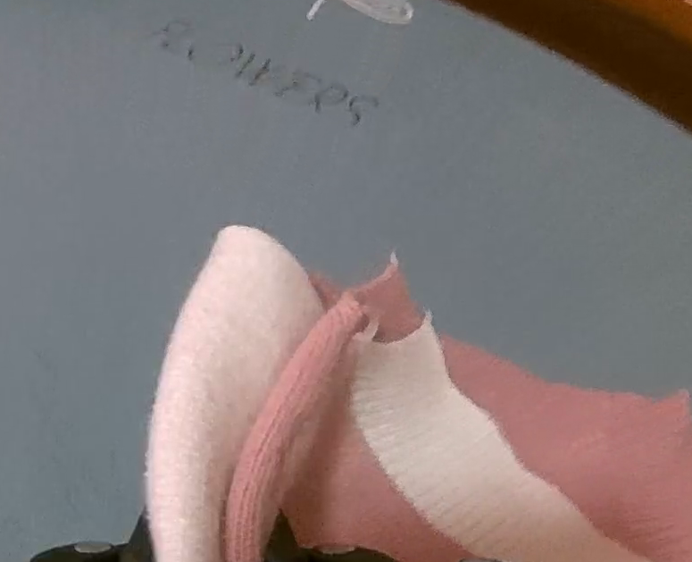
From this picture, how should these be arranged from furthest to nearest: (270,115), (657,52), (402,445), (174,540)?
(657,52), (270,115), (402,445), (174,540)

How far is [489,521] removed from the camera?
15.6cm

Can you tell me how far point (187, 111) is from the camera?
27.2cm

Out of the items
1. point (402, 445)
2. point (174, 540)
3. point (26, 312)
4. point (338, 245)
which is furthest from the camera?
point (338, 245)

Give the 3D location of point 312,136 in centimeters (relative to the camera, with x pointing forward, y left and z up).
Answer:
(26.5, 1.2, 5.8)

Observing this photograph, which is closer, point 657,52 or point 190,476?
point 190,476

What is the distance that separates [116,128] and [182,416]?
0.18m

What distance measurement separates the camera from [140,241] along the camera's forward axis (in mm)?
224

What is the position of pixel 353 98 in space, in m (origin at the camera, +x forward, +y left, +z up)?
(0.283, -0.005, 0.079)

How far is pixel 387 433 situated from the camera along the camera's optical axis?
16.9cm

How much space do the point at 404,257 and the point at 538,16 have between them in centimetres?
20.6

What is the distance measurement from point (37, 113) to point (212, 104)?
79 mm

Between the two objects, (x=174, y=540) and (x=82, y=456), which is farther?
(x=82, y=456)

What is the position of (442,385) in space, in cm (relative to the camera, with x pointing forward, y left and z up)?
(18.3, -2.7, -2.8)

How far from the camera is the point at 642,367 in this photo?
0.21m

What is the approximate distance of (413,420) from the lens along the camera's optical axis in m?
0.17

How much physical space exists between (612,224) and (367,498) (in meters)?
0.15

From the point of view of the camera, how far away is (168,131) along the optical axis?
26.3cm

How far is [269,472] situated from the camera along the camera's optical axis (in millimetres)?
126

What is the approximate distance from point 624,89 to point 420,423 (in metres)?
0.26

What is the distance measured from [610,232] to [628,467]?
0.10 m

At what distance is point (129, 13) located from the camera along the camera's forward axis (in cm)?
32.8

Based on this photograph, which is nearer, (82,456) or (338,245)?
(82,456)
